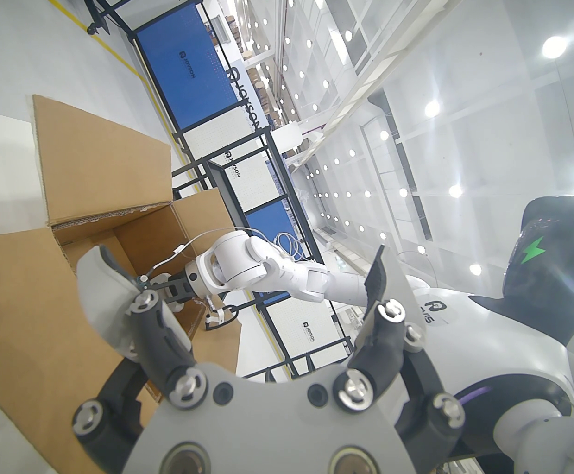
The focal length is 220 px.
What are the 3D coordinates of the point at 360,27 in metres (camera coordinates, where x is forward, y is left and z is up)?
(4.146, -1.437, 4.051)

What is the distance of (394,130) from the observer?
16.539 feet

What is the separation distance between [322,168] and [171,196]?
6438 mm

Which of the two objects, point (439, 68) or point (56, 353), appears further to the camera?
point (439, 68)

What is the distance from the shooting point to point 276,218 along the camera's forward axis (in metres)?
3.296

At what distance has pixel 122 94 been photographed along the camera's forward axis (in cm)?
198.7

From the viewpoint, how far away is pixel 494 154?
3.735 m

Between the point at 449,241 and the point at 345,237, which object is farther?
the point at 345,237

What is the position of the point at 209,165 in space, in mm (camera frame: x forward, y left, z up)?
(1073, 383, 357)

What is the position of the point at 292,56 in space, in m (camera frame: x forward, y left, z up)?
(5.245, -0.135, 4.382)

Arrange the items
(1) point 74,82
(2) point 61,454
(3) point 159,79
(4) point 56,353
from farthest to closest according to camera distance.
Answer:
(3) point 159,79 > (1) point 74,82 > (4) point 56,353 > (2) point 61,454

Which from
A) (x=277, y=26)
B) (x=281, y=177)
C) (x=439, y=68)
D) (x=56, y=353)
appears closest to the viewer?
(x=56, y=353)

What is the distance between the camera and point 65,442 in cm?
12.1

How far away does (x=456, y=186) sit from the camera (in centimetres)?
443.4

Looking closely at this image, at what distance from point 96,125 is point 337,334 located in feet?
12.508

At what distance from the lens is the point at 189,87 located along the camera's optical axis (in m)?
2.852

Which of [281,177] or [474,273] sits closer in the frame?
[281,177]

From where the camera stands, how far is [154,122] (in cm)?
252.3

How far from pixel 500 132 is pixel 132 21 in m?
5.642

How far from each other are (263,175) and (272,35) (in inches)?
158.66

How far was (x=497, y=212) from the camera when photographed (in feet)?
12.955

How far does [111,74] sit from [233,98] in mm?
1463

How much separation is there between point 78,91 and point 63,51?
333mm
